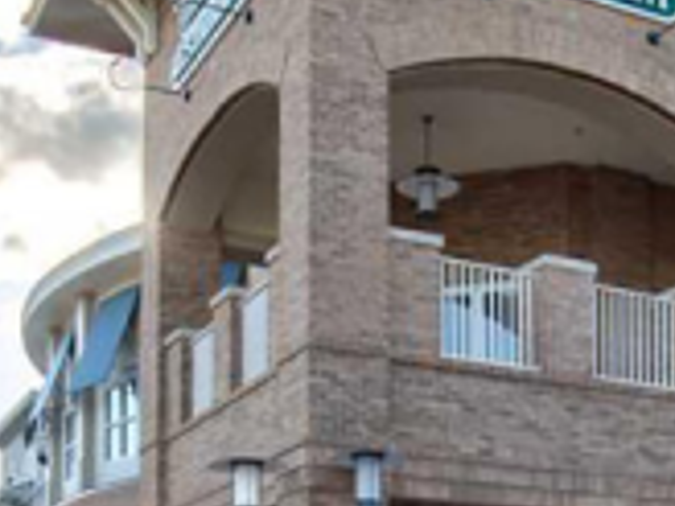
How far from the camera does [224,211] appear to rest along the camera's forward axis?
22999mm

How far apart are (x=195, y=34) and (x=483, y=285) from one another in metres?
4.61

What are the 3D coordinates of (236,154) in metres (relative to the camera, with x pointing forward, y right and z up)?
(20.98, -1.04, 1.03)

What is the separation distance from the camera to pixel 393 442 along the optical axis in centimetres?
1703

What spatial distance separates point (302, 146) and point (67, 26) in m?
7.66

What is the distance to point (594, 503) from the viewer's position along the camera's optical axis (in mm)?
17954

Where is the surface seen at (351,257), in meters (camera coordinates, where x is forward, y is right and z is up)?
(17.01, 0.13, -0.03)

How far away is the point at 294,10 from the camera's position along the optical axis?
17.6 metres

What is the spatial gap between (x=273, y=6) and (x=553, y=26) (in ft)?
8.58

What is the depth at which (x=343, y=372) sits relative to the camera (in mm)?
16815

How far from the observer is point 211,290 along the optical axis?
73.0 ft

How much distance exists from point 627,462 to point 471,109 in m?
4.45

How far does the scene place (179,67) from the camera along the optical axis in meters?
21.6

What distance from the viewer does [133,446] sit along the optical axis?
29.1 metres

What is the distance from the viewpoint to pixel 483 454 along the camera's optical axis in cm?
1746

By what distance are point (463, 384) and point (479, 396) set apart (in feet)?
0.65

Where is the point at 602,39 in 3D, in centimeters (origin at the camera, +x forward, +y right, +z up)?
(1885, 253, 204)

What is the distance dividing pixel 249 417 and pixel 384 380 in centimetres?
195
